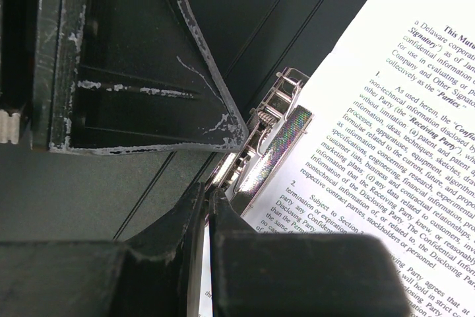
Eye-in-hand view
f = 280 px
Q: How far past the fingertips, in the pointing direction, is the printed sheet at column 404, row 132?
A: 1.9 cm.
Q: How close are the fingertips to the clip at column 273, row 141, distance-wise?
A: 4.4 cm.
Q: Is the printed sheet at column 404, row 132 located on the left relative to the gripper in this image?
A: No.
